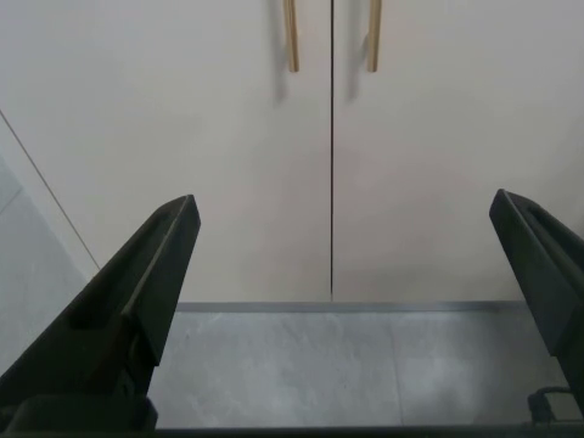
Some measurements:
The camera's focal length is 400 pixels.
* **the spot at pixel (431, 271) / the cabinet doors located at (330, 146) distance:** 31.8 centimetres.
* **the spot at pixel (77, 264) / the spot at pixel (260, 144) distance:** 40.8 centimetres.
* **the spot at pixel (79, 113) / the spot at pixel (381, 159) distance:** 36.6 centimetres.
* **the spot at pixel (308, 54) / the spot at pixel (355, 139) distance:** 11.9 centimetres.
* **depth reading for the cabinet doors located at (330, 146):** 49.5 centimetres.
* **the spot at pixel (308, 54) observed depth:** 41.3 centimetres.
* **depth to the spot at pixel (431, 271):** 67.0 centimetres.
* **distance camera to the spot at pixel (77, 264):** 68.2 centimetres.
